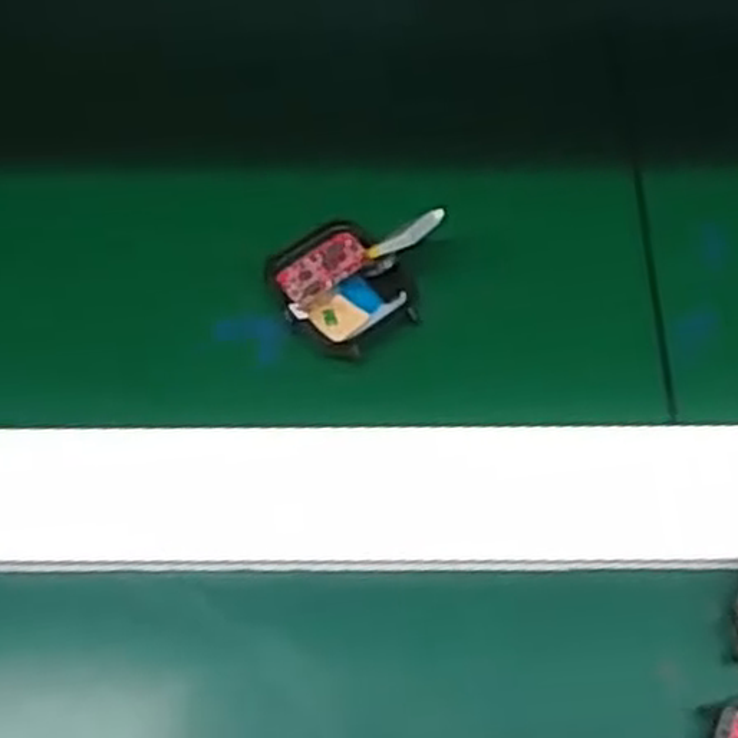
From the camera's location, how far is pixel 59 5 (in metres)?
0.925

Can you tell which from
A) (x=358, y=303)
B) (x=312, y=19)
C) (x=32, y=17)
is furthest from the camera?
(x=312, y=19)

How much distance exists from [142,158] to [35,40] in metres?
0.147

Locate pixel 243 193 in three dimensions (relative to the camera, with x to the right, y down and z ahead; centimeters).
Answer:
(-12.6, -17.8, 104.1)

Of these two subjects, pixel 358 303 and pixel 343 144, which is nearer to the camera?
pixel 358 303

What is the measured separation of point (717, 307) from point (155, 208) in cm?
75.9

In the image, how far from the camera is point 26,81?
928mm

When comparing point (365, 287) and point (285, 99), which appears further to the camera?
point (285, 99)

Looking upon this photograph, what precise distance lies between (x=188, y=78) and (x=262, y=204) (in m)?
0.144

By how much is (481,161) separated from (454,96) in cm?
7.6

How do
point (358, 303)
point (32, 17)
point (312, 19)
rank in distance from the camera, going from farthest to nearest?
point (312, 19) > point (32, 17) > point (358, 303)

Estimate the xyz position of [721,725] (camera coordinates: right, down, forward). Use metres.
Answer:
(0.086, 0.085, 0.263)

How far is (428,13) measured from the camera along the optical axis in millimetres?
1051

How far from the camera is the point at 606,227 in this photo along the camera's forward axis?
34.9 centimetres

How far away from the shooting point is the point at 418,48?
1066 millimetres

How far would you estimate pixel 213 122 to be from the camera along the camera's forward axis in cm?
102.9

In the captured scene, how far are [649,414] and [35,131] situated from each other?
2.555 feet

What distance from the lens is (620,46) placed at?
1059mm

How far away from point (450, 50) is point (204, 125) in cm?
27.5

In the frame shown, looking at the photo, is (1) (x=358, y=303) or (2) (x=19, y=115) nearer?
(1) (x=358, y=303)

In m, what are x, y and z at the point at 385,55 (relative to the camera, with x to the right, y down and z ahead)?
(0.017, -0.330, 1.062)

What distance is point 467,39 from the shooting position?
1.074 metres

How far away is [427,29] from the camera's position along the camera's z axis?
1.059 metres
